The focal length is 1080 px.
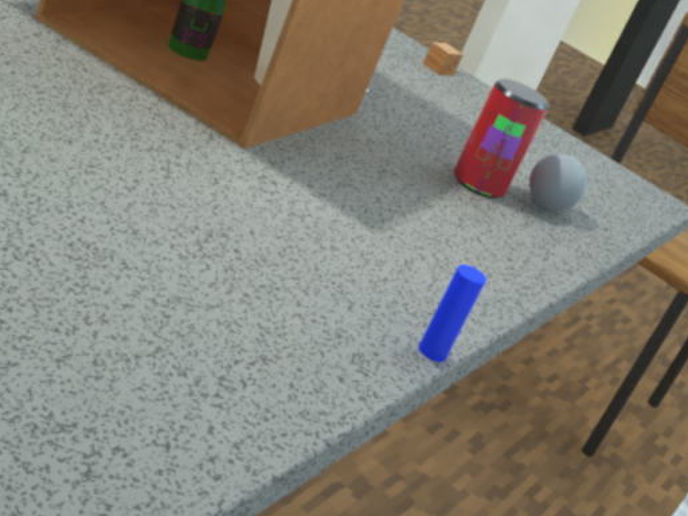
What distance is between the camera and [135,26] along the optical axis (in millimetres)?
1239

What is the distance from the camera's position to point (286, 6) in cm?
117.5

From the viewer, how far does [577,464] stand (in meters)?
2.26

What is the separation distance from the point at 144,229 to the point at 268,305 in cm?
12.1

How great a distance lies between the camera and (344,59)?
46.21 inches

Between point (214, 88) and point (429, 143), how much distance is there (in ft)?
0.91

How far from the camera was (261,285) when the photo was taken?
0.87 meters

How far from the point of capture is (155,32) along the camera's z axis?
1245 millimetres

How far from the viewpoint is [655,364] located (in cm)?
279.8

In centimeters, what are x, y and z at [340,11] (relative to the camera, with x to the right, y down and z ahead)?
(-0.3, -25.0, 109.9)

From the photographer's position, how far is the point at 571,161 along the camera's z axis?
1228mm

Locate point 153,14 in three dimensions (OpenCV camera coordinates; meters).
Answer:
(-0.225, -0.289, 1.296)

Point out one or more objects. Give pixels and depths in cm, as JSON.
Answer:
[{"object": "block", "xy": [442, 59], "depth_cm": 154.5}, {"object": "can", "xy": [500, 139], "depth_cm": 118.1}, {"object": "cylinder", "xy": [452, 313], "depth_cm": 85.1}]
